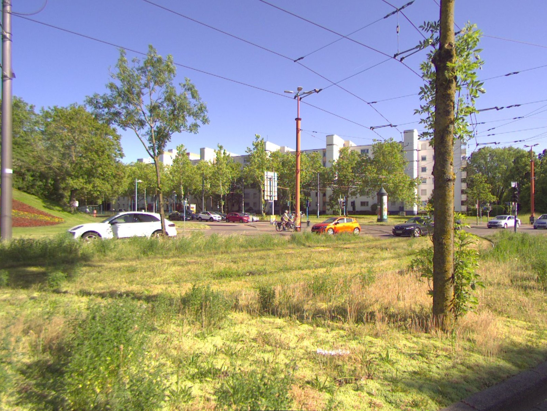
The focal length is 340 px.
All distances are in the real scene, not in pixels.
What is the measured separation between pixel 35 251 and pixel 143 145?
6500 mm

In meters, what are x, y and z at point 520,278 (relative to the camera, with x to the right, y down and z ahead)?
(4.64, 1.32, 6.23)

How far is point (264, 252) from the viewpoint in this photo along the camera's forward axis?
10.3 m

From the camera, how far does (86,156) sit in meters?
36.9

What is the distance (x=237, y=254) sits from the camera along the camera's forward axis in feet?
32.6

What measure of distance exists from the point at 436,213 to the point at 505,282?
11.6ft

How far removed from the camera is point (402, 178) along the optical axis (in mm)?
62882

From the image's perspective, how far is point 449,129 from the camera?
3.68 meters

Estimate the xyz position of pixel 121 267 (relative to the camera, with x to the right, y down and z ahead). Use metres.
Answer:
(-3.35, 1.30, 7.44)

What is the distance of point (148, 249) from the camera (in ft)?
33.8

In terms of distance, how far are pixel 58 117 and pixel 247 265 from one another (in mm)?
38331

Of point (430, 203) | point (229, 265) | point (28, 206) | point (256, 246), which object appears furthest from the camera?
point (28, 206)

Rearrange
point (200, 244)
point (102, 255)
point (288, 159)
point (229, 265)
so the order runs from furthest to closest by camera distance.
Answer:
1. point (288, 159)
2. point (200, 244)
3. point (102, 255)
4. point (229, 265)

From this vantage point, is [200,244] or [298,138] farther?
[298,138]

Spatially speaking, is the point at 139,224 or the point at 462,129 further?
the point at 139,224

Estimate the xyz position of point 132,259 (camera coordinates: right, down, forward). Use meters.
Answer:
(-3.60, 1.33, 8.63)

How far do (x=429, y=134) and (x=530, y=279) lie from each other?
4.46 meters

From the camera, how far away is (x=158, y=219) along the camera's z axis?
16.0 metres

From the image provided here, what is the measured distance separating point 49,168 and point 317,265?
46241 mm

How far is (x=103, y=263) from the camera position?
26.4 feet

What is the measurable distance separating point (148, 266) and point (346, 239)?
11.2 metres

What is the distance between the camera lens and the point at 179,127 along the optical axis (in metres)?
14.4
